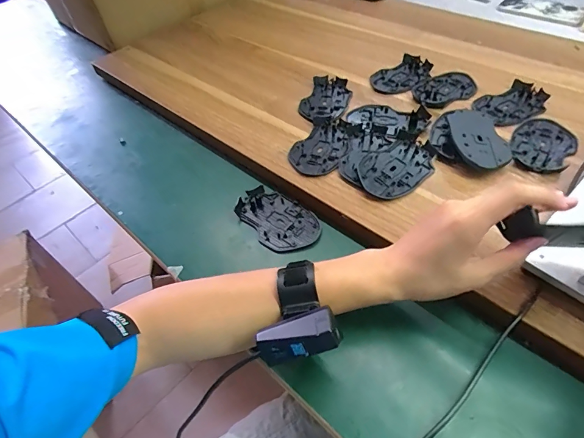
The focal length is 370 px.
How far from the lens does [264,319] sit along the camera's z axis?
0.34 metres

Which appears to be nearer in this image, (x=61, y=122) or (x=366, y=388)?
(x=366, y=388)

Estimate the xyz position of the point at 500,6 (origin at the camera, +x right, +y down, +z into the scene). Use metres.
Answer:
(0.471, -0.479, 0.838)

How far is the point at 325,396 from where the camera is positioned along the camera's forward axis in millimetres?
347

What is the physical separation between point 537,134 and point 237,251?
0.43 meters

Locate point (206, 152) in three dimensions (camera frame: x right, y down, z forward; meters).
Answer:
(-0.135, -0.105, 0.585)

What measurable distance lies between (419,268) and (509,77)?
456mm

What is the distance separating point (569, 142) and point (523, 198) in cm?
29.7

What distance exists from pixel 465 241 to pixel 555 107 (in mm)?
390

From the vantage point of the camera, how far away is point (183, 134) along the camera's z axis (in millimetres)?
615

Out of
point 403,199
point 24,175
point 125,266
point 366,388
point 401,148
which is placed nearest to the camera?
point 366,388

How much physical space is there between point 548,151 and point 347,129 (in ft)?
0.86

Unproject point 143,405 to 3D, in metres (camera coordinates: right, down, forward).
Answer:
(-0.418, 0.527, 1.047)

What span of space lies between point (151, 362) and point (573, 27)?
97.0 cm

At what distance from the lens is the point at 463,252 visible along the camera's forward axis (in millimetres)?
302

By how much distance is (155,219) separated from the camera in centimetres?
50.9

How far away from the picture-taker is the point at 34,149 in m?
1.86

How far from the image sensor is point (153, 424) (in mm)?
1031

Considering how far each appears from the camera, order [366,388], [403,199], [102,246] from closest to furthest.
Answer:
[366,388], [403,199], [102,246]

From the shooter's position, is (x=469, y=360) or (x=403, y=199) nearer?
(x=469, y=360)

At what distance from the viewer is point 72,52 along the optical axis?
92.7 centimetres

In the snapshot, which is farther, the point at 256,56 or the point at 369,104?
the point at 256,56

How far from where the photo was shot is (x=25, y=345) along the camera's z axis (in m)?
0.27
